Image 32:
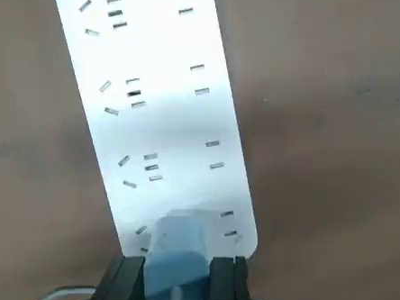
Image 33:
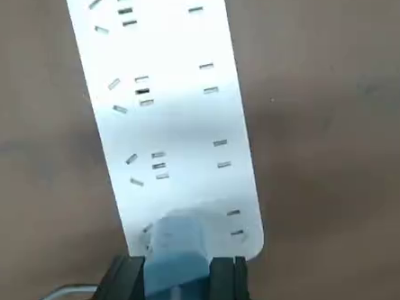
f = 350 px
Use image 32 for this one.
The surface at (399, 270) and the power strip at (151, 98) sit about 0.204 meters from each other.
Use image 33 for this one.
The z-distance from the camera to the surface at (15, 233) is 0.224 meters.
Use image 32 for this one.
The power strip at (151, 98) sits 0.190 meters from the camera.
